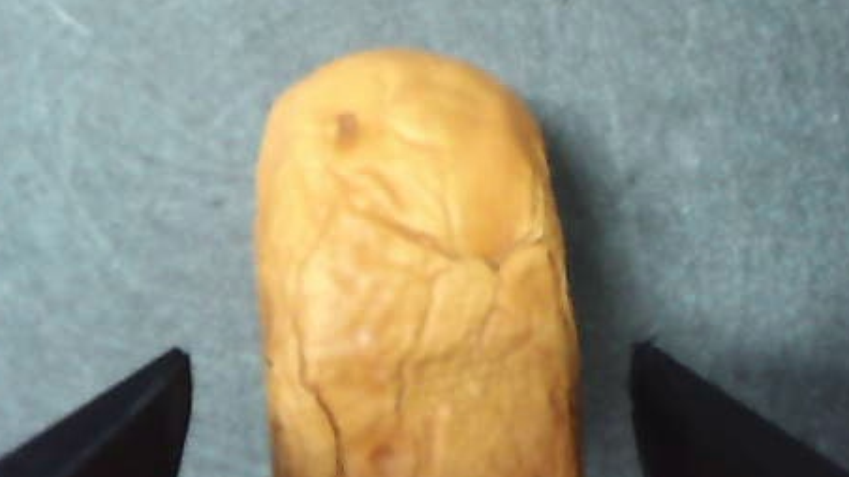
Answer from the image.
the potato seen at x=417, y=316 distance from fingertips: 1.2 centimeters
